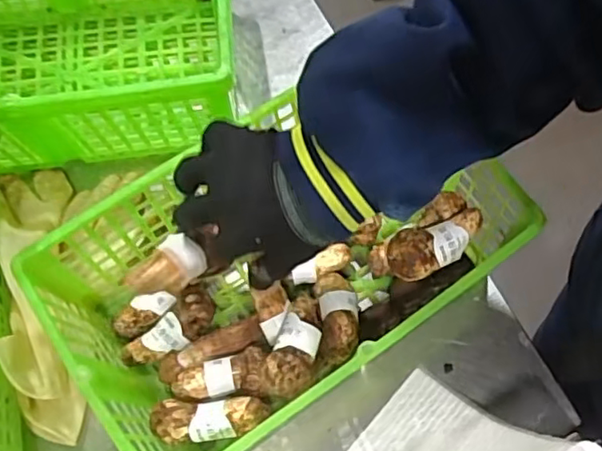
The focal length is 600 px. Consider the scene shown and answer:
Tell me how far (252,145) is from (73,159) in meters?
0.26

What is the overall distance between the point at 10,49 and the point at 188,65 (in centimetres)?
17.3

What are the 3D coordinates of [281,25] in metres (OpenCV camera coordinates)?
(-0.015, -0.205, 0.680)

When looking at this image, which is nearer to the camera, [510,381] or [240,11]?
[510,381]

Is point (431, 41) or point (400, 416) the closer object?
point (431, 41)

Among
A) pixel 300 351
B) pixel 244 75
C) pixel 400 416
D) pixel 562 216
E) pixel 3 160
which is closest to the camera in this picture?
pixel 300 351

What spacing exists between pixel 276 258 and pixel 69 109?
8.46 inches

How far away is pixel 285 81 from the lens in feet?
2.09

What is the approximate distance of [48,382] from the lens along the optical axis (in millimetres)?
478

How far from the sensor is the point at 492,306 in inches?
20.38

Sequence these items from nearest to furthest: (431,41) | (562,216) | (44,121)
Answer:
1. (431,41)
2. (44,121)
3. (562,216)

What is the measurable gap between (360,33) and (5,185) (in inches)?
14.99

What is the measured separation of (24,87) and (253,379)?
37.9 cm

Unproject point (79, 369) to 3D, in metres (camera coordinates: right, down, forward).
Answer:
(-0.151, 0.101, 0.421)

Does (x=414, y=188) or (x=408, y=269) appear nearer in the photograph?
(x=414, y=188)

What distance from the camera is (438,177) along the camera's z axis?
1.176 feet

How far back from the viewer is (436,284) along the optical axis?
1.590 ft

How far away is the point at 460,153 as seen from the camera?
0.36m

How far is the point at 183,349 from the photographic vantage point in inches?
19.55

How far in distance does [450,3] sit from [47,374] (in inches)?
15.54

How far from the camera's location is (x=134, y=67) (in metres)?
0.65

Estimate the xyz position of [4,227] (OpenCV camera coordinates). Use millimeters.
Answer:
(-246, 7, 543)

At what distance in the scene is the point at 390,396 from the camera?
0.49 meters
